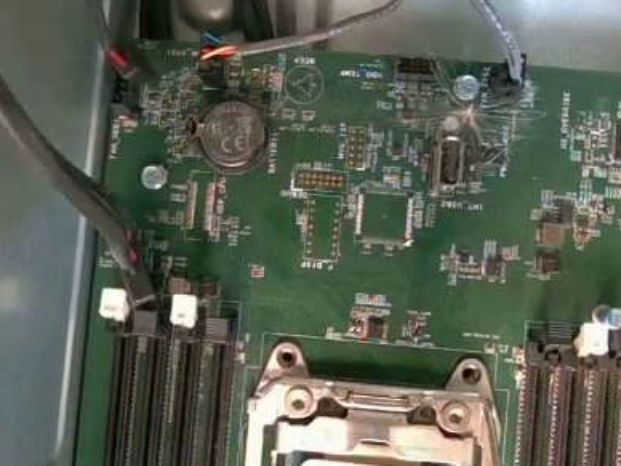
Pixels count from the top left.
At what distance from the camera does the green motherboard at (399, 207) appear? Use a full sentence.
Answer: From where the picture was taken, the green motherboard at (399, 207) is about 19.7 cm away.
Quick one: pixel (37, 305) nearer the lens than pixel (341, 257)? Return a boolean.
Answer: True
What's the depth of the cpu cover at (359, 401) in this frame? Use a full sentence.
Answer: The cpu cover at (359, 401) has a depth from the camera of 18.3 cm.
